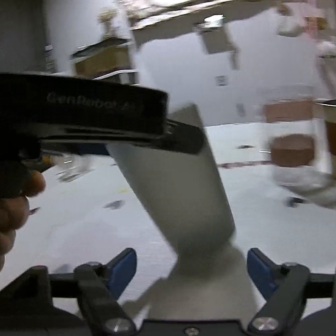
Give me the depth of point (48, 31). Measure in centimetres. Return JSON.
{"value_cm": 150.8}
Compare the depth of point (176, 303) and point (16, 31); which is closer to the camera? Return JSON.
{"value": "point (176, 303)"}
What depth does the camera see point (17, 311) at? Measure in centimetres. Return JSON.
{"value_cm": 5.4}
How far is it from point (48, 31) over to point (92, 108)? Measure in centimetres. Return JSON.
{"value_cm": 192.8}
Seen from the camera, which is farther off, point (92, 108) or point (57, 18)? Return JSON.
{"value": "point (57, 18)"}
